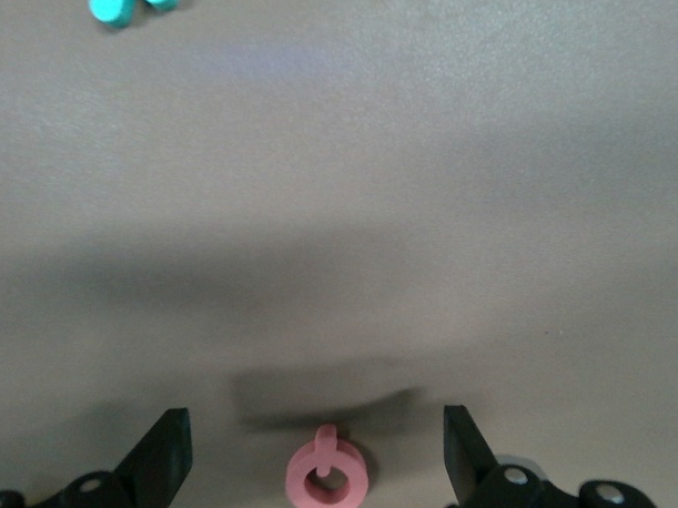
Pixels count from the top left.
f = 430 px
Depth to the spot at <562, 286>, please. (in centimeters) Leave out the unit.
15.7
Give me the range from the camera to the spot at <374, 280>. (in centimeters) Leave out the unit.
15.6
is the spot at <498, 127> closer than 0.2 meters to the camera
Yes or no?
yes
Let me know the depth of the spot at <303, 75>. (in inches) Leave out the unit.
5.6
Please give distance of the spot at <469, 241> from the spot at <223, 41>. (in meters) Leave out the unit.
0.107
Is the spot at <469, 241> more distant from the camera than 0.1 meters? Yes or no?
yes
